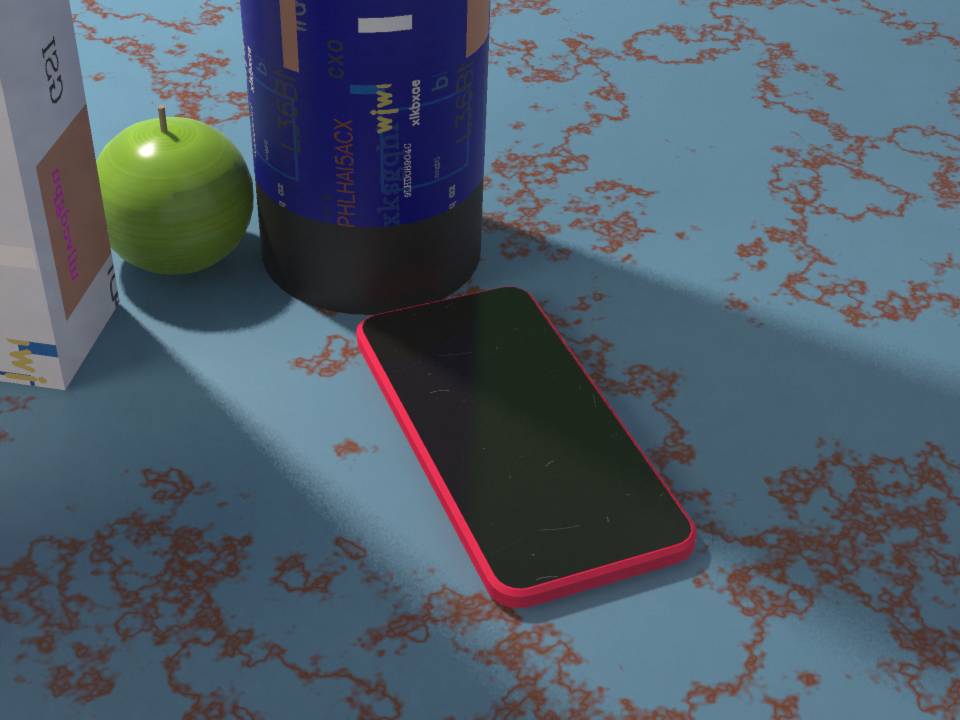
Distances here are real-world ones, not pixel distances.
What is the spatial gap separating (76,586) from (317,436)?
96 millimetres

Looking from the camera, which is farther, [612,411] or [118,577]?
[612,411]

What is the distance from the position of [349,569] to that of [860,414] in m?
0.191

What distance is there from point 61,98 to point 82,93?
1.7cm

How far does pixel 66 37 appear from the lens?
45.4 cm

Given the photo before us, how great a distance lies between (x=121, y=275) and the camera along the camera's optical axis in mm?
544

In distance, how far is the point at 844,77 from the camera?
2.255 ft

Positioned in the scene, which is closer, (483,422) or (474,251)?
(483,422)

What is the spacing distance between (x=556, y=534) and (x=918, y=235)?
0.242 metres

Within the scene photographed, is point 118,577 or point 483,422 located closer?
point 118,577

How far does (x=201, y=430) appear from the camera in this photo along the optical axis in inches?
18.79

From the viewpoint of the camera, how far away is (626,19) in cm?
72.9

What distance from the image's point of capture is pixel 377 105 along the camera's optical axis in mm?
473

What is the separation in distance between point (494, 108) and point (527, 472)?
252 millimetres

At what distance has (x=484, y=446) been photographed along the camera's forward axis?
463 mm

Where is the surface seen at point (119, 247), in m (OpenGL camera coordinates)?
(-0.134, 0.042, -0.522)

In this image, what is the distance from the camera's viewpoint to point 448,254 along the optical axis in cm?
52.7

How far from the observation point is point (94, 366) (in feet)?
1.645

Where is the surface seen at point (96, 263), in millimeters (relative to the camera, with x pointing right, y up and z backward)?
(-138, 35, -503)

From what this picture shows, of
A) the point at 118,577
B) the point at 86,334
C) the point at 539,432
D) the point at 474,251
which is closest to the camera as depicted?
the point at 118,577

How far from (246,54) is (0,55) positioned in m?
0.102

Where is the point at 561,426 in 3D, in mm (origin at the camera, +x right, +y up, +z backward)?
(27, -22, -472)

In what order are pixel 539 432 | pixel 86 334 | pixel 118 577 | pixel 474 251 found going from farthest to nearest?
pixel 474 251 > pixel 86 334 > pixel 539 432 > pixel 118 577
